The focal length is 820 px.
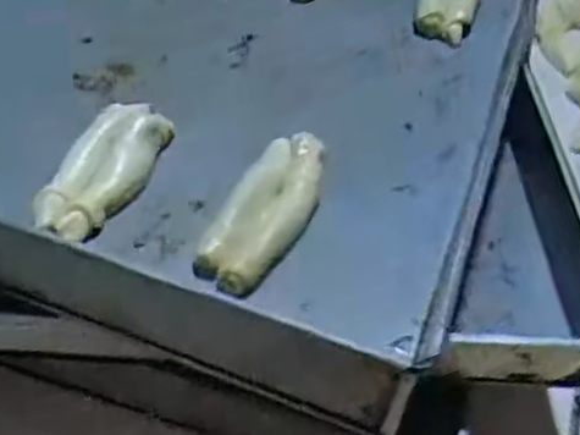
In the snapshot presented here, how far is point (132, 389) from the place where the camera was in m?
0.438

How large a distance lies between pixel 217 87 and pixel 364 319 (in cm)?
19.6

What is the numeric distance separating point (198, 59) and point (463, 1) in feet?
0.643

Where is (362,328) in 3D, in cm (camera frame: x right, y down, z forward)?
(3.3, 5.0, 37.4)

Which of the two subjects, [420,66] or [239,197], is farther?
[420,66]

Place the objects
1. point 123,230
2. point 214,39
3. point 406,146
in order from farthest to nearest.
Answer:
point 214,39 → point 406,146 → point 123,230

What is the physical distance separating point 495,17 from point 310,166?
231 mm

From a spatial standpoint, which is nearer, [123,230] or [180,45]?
[123,230]

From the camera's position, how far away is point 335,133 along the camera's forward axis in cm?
48.7

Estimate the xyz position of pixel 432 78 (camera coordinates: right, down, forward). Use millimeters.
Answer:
(92, -89, 529)

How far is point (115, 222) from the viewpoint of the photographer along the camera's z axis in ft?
1.365

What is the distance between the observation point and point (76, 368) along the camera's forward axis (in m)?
0.436

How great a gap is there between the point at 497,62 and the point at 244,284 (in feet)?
0.875

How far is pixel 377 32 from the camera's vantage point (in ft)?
1.826

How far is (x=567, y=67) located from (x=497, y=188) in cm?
29.2

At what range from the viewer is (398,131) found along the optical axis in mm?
488

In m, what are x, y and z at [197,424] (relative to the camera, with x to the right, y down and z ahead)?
(-0.050, 0.111, 0.438)

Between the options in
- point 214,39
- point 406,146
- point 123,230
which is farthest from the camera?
point 214,39

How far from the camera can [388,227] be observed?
0.428 metres

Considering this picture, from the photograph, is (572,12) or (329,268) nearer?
(329,268)

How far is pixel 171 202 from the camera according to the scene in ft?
1.423

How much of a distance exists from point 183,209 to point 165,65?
12.1cm

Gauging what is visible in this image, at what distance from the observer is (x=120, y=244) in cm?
40.5
